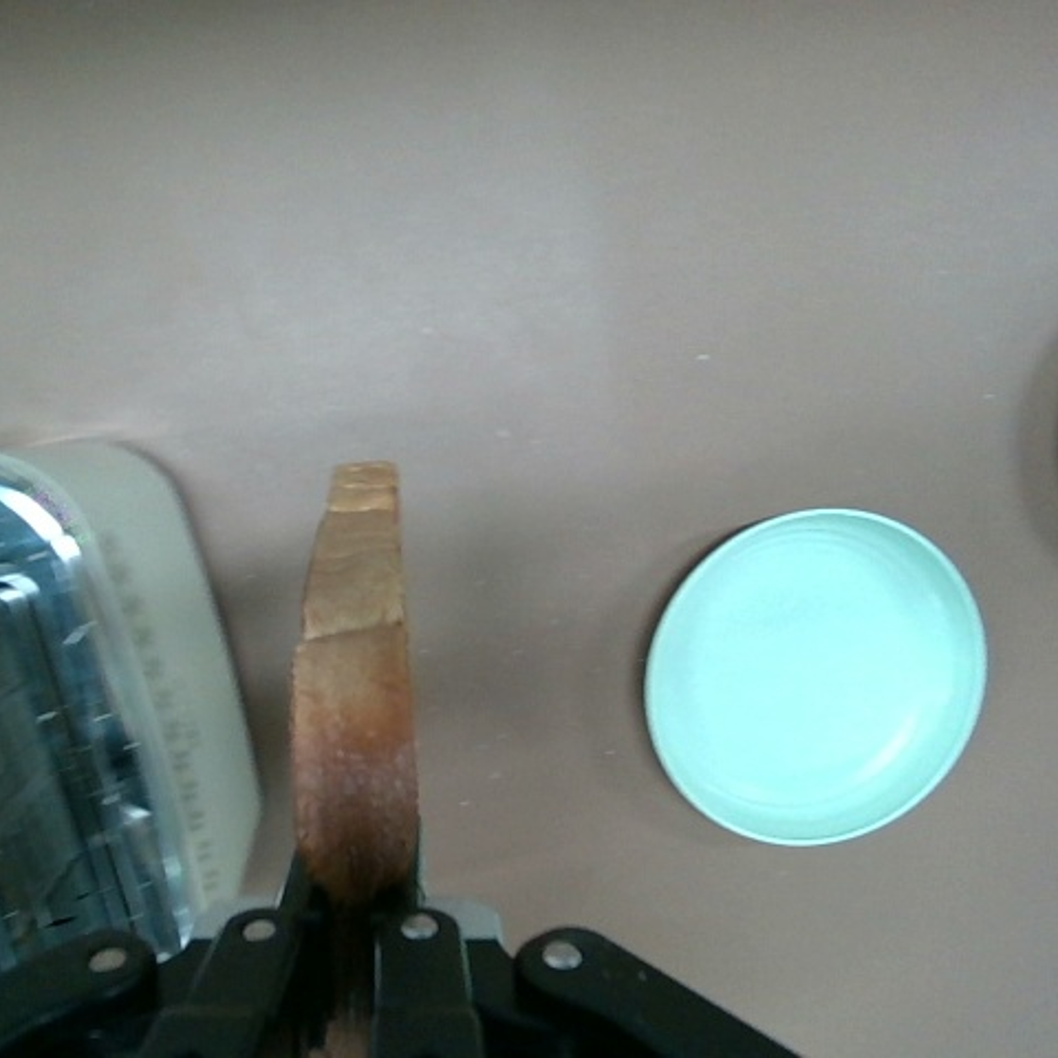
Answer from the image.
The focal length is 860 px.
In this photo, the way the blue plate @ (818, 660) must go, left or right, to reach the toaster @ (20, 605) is left.
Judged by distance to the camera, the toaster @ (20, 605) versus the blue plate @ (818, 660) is closer.
